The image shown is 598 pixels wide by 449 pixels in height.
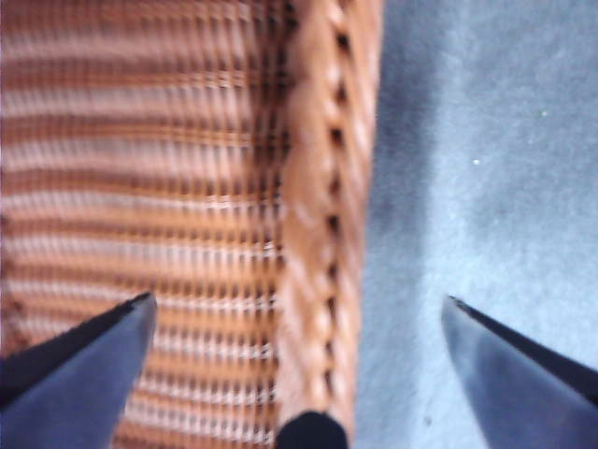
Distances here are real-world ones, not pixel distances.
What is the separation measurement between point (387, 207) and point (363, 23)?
65 mm

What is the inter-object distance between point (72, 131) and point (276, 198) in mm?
89

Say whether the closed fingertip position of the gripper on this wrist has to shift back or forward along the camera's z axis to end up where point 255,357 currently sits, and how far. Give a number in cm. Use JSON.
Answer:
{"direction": "back", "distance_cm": 4.5}

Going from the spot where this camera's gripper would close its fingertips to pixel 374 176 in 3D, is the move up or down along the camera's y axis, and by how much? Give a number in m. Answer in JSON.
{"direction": "up", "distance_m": 0.044}

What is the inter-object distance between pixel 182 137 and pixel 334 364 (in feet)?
0.35

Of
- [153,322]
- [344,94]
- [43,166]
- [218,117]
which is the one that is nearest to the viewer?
[153,322]

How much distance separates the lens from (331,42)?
13.0 centimetres

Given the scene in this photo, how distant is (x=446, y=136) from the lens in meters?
0.15

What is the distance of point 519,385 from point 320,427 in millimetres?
37

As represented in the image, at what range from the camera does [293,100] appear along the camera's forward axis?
5.68 inches

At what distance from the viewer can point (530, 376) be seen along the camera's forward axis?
0.244ft

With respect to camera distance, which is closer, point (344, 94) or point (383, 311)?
point (344, 94)

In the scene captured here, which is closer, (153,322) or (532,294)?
(153,322)

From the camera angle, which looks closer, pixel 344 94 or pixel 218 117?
pixel 344 94

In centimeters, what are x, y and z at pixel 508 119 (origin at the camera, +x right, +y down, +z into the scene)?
(6.9, -3.6, 14.5)

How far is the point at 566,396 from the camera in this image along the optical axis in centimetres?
6.5

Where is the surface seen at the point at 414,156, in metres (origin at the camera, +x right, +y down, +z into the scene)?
(0.040, -0.024, 0.154)

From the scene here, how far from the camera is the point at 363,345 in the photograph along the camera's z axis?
0.10m

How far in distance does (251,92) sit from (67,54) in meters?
0.08

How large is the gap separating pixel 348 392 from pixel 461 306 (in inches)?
1.43

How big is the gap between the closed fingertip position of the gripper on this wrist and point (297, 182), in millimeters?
43

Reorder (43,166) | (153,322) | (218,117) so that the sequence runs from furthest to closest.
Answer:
1. (43,166)
2. (218,117)
3. (153,322)

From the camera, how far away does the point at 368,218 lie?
164mm

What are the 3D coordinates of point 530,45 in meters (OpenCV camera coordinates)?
(0.073, -0.058, 0.138)

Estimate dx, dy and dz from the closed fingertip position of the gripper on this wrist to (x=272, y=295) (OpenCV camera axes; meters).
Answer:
(-0.014, 0.003, 0.038)

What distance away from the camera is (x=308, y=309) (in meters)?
0.15

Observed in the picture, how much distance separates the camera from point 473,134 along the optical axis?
14.8 cm
